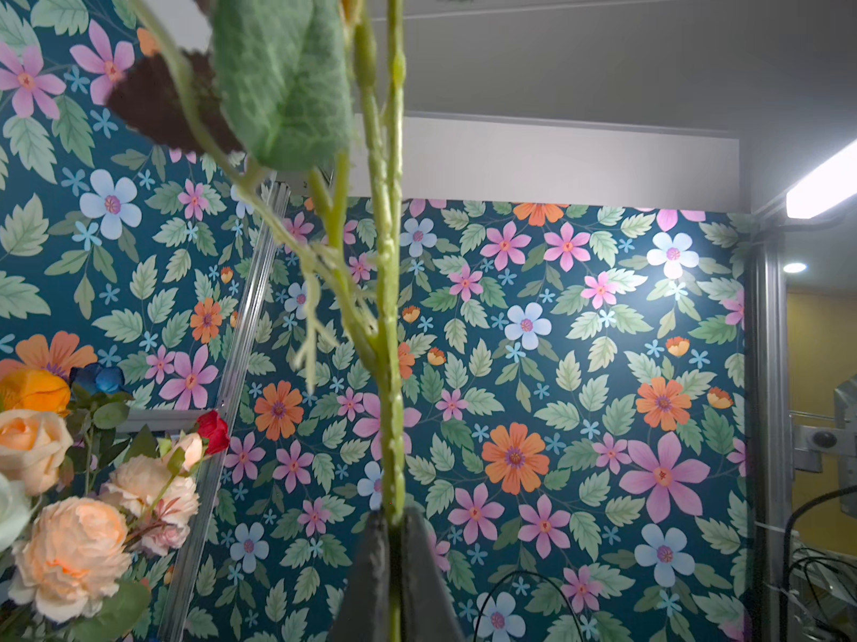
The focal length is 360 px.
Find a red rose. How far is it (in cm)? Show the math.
Position in the image: (213, 429)
Edges: (206, 413), (221, 451)
Span in pixels = √((221 - 206)² + (451 - 413)²) = 41 px
True span ≈ 5.7 cm
Depth = focal length × true span / span in pixels = 360 × 5.7 / 41 = 50.0 cm
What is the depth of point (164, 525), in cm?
30.4
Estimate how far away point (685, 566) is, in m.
0.597
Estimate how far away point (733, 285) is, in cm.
66.3
